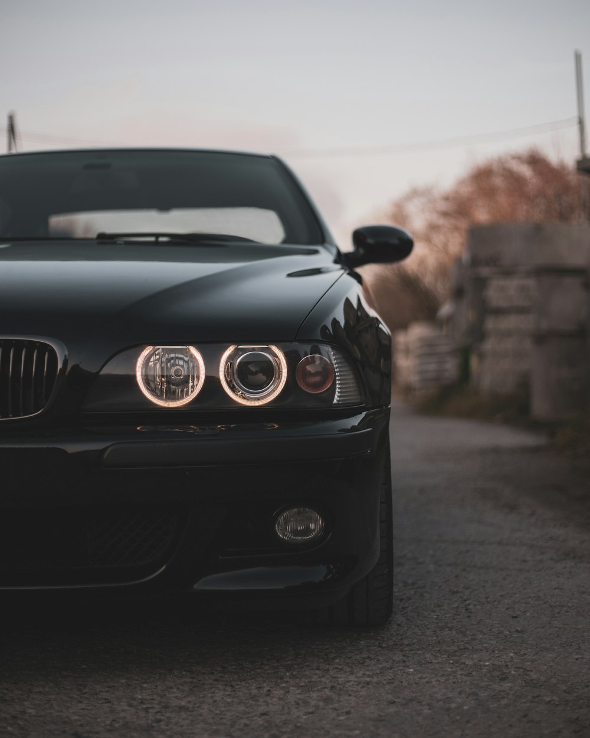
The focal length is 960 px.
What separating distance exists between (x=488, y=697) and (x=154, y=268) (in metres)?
1.40

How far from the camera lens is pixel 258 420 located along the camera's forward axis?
2.23 meters

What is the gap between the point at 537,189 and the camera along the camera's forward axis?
102 feet

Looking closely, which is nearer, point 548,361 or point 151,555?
point 151,555

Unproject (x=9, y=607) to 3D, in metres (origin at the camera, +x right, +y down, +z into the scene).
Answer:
(-0.66, 0.55, 2.22)

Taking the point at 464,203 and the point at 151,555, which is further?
the point at 464,203

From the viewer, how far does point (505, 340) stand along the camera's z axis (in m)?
12.9

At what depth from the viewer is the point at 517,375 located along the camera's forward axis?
1238 cm

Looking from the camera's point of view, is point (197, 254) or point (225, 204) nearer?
point (197, 254)

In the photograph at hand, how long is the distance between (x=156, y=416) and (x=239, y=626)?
81 centimetres

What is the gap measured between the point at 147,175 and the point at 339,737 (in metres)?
2.57

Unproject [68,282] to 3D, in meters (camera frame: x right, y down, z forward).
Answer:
(-0.59, -0.22, 2.49)

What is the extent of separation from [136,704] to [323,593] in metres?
0.50

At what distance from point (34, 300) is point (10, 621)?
99cm

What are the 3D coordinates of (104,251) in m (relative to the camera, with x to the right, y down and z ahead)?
(-0.58, -0.36, 2.91)

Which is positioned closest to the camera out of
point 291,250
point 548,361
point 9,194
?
point 291,250

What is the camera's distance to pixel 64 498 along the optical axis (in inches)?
85.0

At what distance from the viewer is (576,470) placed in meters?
6.14

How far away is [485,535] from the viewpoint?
4137mm

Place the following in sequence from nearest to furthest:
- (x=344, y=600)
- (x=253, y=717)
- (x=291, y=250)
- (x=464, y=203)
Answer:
(x=253, y=717), (x=344, y=600), (x=291, y=250), (x=464, y=203)

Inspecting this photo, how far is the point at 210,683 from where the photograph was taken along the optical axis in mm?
2262

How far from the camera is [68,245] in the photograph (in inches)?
121

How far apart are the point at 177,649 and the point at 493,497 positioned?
3013 mm
